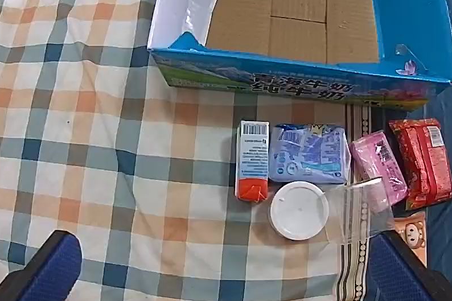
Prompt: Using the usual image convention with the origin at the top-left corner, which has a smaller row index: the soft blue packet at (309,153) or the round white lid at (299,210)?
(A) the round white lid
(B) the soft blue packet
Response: (B) the soft blue packet

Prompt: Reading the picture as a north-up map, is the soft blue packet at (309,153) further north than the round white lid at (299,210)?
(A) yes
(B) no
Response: (A) yes

